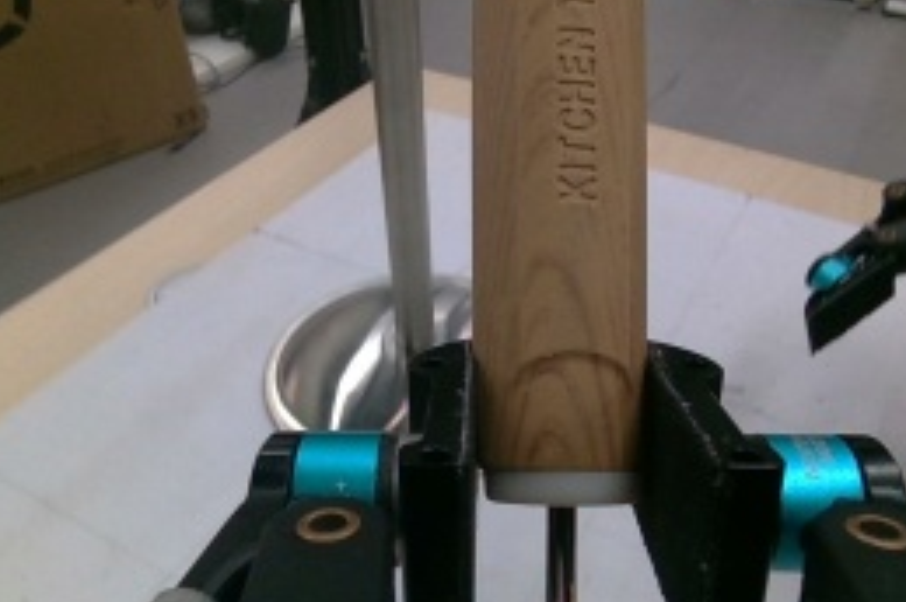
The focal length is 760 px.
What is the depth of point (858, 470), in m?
0.074
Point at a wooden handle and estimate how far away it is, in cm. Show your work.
Pixel: (557, 15)
Endpoints: (477, 227), (645, 227)
Size in the image = 645 - 477 = 168 px
Actual size ≈ 1.9 cm
Depth = focal length × actual size / size in the image = 760 × 1.9 / 168 = 8.6 cm
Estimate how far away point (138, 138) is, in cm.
176.8
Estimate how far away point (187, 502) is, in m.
0.319
